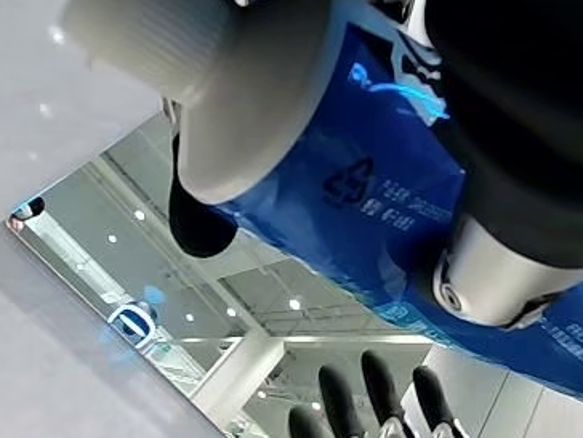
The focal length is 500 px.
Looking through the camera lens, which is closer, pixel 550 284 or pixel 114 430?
pixel 550 284

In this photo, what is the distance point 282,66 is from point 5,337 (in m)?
0.529

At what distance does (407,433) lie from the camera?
8.34 inches

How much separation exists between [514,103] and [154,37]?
5.6 centimetres

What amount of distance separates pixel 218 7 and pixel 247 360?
1.916 feet

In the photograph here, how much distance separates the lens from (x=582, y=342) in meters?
0.119

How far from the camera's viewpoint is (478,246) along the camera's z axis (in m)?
0.086

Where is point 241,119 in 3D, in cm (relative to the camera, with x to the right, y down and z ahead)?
(-0.9, -1.8, 9.2)

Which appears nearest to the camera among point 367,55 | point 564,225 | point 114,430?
point 564,225

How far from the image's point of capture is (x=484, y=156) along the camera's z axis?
68mm

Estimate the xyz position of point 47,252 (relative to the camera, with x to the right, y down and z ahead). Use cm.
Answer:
(-24.6, 3.5, 54.9)

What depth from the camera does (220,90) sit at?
0.093 metres

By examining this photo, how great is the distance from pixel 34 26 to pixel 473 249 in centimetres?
62.2

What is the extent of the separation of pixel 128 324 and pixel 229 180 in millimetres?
520

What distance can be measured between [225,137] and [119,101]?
1.857 ft

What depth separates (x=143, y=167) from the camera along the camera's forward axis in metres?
0.607

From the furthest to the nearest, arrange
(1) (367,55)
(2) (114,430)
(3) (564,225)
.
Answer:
(2) (114,430) → (1) (367,55) → (3) (564,225)

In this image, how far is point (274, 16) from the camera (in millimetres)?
89

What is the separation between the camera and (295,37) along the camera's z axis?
8.8cm

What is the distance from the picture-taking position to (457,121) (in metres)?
0.070

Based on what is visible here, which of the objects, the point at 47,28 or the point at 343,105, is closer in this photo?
the point at 343,105

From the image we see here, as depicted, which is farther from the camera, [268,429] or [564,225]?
[268,429]

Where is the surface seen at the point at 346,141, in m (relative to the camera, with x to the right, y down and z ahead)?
(0.010, -0.014, 0.094)
